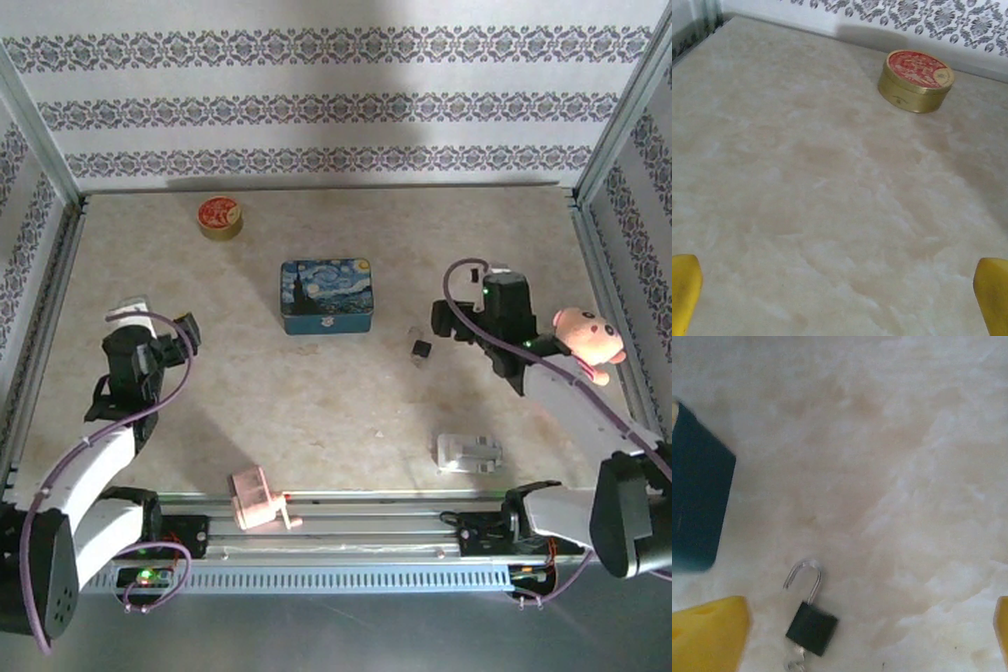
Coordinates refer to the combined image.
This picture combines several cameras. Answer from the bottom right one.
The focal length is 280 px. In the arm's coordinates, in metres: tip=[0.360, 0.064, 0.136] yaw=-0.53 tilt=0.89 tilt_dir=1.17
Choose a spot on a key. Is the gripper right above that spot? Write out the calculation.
Key: at (796, 662)
Spot straight below the gripper: (897, 622)
Offset right in the picture ~ -0.076 m
Offset up in the picture ~ -0.027 m
Picture right, in the arm's axes = (cos(yaw), sin(yaw)) = (cos(-0.53), sin(-0.53)) = (0.863, -0.506)
Picture up, in the arm's axes = (-sin(yaw), cos(yaw)) = (0.506, 0.863)
Move = offset right * picture right + offset up * picture up = -0.076 * (0.863, -0.506) + (-0.027) * (0.506, 0.863) = (-0.079, 0.015) m
Target = tip + move = (0.360, 0.064) + (-0.079, 0.015) = (0.281, 0.079) m
Distance to move = sqrt((-0.079)**2 + 0.015**2) = 0.080 m
Lined up (within 0.02 m)? 0.080 >= 0.02, so no
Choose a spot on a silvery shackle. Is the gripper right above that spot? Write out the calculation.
Silvery shackle: at (804, 577)
Spot straight below the gripper: (897, 622)
Offset right in the picture ~ -0.075 m
Offset up in the picture ~ 0.036 m
Picture right, in the arm's axes = (cos(yaw), sin(yaw)) = (cos(-0.53), sin(-0.53)) = (0.863, -0.506)
Picture up, in the arm's axes = (-sin(yaw), cos(yaw)) = (0.506, 0.863)
Move = offset right * picture right + offset up * picture up = -0.075 * (0.863, -0.506) + 0.036 * (0.506, 0.863) = (-0.047, 0.069) m
Target = tip + move = (0.360, 0.064) + (-0.047, 0.069) = (0.313, 0.133) m
Distance to move = sqrt((-0.047)**2 + 0.069**2) = 0.083 m
Lined up (within 0.02 m)? 0.083 >= 0.02, so no
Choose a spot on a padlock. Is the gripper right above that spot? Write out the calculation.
Padlock: at (810, 626)
Spot straight below the gripper: (897, 622)
Offset right in the picture ~ -0.063 m
Offset up in the picture ~ -0.002 m
Picture right, in the arm's axes = (cos(yaw), sin(yaw)) = (cos(-0.53), sin(-0.53)) = (0.863, -0.506)
Picture up, in the arm's axes = (-sin(yaw), cos(yaw)) = (0.506, 0.863)
Move = offset right * picture right + offset up * picture up = -0.063 * (0.863, -0.506) + (-0.002) * (0.506, 0.863) = (-0.055, 0.030) m
Target = tip + move = (0.360, 0.064) + (-0.055, 0.030) = (0.305, 0.094) m
Distance to move = sqrt((-0.055)**2 + 0.030**2) = 0.063 m
Lined up (within 0.02 m)? 0.063 >= 0.02, so no
